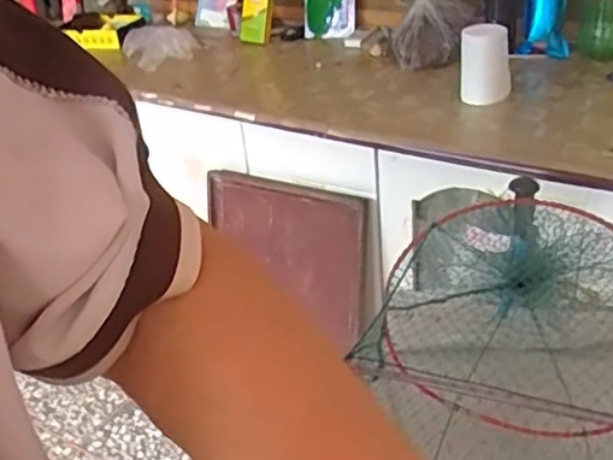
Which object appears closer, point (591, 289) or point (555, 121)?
point (591, 289)

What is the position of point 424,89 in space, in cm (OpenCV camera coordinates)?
(22.2, -26.4, 125.9)

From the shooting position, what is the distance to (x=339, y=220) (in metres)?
1.282

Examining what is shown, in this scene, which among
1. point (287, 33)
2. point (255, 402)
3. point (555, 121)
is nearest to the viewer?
point (255, 402)

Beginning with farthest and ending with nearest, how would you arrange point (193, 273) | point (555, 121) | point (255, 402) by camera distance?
point (555, 121) > point (193, 273) > point (255, 402)

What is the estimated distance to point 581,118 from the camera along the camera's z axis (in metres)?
1.137

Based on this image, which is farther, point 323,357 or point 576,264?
point 576,264

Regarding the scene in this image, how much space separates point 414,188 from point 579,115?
1.002 ft

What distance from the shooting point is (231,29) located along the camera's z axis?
64.92 inches

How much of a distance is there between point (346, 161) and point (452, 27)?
1.278ft

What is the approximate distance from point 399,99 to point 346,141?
154 mm

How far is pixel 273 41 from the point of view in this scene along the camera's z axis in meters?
1.561

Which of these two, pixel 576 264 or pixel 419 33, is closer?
pixel 576 264

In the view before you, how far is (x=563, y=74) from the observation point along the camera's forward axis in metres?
1.275

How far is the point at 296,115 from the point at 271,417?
3.424 feet

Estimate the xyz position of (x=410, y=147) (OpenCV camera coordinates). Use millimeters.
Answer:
(167, -134, 1087)

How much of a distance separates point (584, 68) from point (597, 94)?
0.086m

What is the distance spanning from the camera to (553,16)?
129.1 centimetres

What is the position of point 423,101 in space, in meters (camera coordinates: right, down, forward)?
(0.212, -0.233, 1.217)

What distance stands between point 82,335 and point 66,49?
0.102 metres

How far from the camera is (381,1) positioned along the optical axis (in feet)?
5.077

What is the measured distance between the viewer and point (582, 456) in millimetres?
579

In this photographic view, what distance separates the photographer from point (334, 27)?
1532 mm
